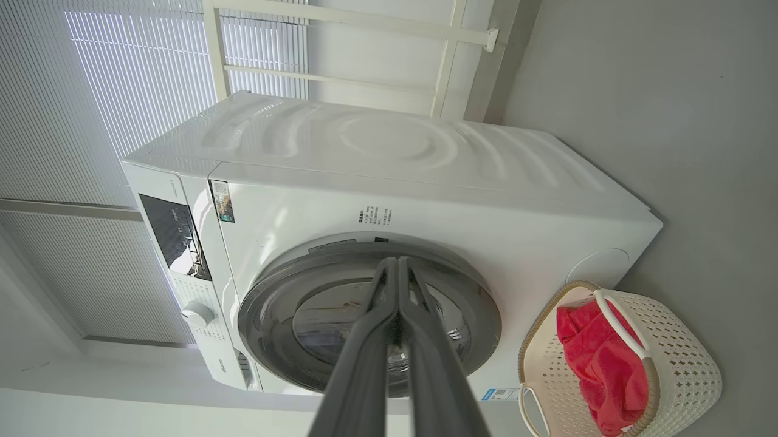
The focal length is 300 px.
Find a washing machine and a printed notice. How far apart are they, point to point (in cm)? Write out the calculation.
Washing machine: pixel (293, 190), depth ≈ 41.1 cm
Printed notice: pixel (374, 214), depth ≈ 42.7 cm
Difference in the image plane ≈ 11.4 cm
Depth difference = 42.7 − 41.1 = 1.6 cm
Straight-line distance = √(difference in the image plane² + depth difference²) = √(11.4² + 1.6²) = 11.5 cm
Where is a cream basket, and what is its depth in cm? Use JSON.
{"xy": [682, 369], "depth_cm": 35.0}
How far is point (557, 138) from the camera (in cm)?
77.1
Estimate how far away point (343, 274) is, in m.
0.462
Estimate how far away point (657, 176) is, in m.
0.492
